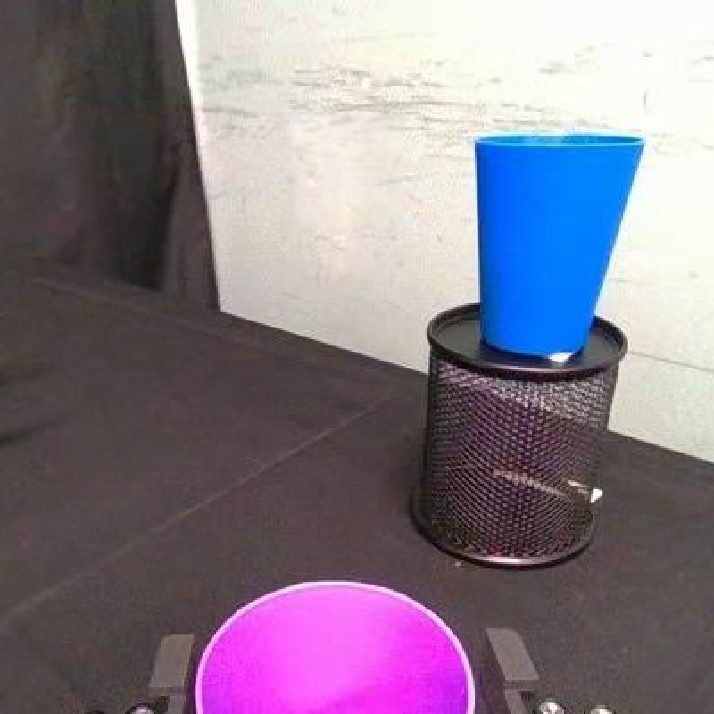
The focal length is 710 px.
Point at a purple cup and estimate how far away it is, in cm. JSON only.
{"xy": [334, 688], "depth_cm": 20.2}
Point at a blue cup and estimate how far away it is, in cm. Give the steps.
Position in the image: (552, 191)
Edges: (481, 244), (613, 244)
Size in the image = 613 - 481 = 132 px
Real size ≈ 4.9 cm
Depth = focal length * real size / size in the image = 710 * 4.9 / 132 = 26.4 cm
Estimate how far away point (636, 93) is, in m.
0.593
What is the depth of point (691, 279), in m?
0.614
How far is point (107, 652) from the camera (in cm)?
27.8
